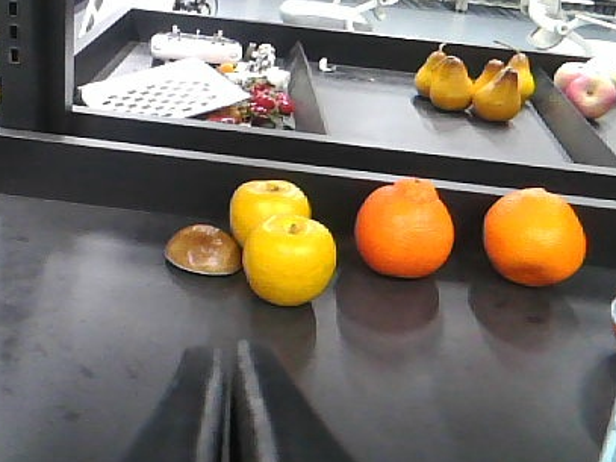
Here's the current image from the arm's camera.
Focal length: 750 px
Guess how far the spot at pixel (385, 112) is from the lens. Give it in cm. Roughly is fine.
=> about 130 cm
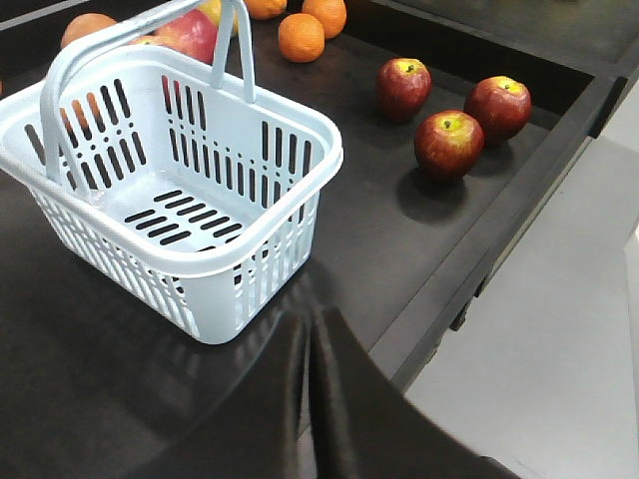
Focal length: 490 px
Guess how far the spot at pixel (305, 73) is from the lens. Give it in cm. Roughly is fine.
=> about 76 cm
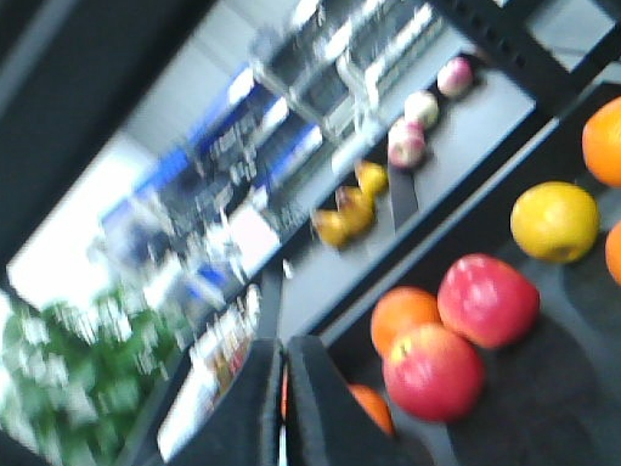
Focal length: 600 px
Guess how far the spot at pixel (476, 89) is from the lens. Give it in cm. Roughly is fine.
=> about 143 cm
